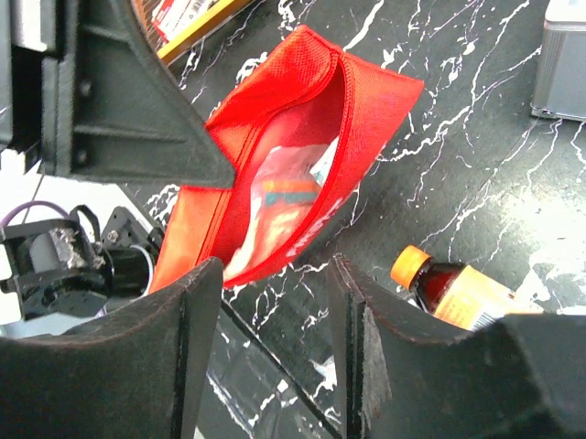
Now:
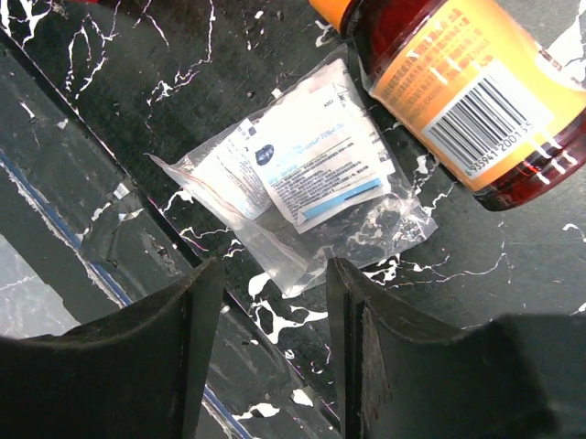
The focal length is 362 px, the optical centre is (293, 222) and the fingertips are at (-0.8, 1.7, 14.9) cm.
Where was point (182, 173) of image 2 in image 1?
[328, 369]
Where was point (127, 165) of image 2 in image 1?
[288, 367]
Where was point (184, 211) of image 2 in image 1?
[327, 397]
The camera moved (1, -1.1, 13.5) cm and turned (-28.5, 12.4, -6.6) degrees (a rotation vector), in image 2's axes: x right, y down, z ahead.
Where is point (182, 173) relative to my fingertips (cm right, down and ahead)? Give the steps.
In image 1: (328, 369)
Lens distortion: small
Without the rotation = (328, 369) rotated by (28.5, -12.4, 6.6) degrees = (242, 180)
Shift in x = 242 - 182 = 60 px
Pixels from centre = 242 - 293 = -51 px
Depth = (focal length * move right - pixels from centre * move ahead) / shift = (362 * 1 - (-51) * 13.5) / 60 = (362 - (-688.5)) / 60 = 1050.5 / 60 = 17.5 cm
Right of the camera = (x - centre x) * depth / focal length = (182 - 293) * 17.5 / 362 = -5.4 cm
Down from the camera = (y - centre y) * depth / focal length = (173 - 222) * 17.5 / 362 = -2.4 cm
Offset = (right, down, depth) - fingertips = (-5.4, -2.4, 17.5) - (-0.8, 1.7, 14.9) = (-4.6, -4.1, 2.6) cm
Between the fingers? no
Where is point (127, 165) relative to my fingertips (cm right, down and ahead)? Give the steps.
In image 1: (288, 367)
Lens distortion: small
Without the rotation = (288, 367) rotated by (28.5, -12.4, 6.6) degrees = (204, 175)
Shift in x = 204 - 127 = 77 px
Pixels from centre = 204 - 293 = -89 px
Depth = (focal length * move right - pixels from centre * move ahead) / shift = (362 * 1 - (-89) * 13.5) / 77 = (362 - (-1201.5)) / 77 = 1563.5 / 77 = 20.3 cm
Right of the camera = (x - centre x) * depth / focal length = (127 - 293) * 20.3 / 362 = -9.3 cm
Down from the camera = (y - centre y) * depth / focal length = (165 - 222) * 20.3 / 362 = -3.2 cm
Offset = (right, down, depth) - fingertips = (-9.3, -3.2, 20.3) - (-0.8, 1.7, 14.9) = (-8.5, -4.9, 5.4) cm
Between the fingers? no
